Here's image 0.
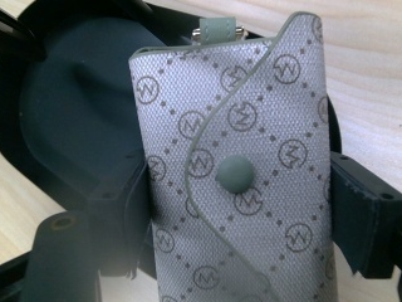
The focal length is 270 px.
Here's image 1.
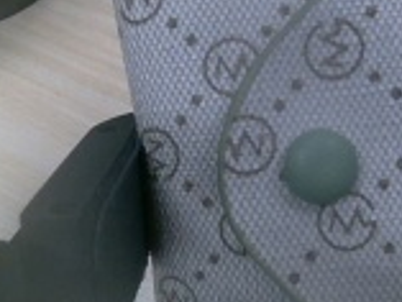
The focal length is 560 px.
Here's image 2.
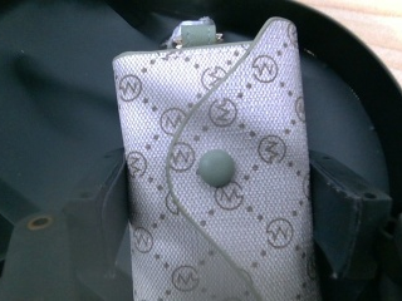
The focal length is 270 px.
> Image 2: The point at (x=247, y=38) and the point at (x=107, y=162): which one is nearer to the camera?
the point at (x=107, y=162)
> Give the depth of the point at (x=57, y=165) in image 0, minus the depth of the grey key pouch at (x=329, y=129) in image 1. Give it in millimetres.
162 mm
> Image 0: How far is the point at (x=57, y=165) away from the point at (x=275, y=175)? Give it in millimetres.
216 mm
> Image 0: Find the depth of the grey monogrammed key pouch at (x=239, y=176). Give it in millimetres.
75 mm
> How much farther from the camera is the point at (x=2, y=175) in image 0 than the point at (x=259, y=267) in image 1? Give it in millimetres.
184 mm
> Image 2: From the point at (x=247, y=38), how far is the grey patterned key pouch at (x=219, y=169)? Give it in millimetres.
76 mm
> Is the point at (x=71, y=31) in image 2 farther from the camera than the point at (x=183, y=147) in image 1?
yes
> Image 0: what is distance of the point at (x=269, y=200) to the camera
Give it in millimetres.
77 mm
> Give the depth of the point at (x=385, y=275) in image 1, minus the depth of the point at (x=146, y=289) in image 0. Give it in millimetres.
-111 mm
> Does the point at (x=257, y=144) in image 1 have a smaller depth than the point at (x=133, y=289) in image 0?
yes
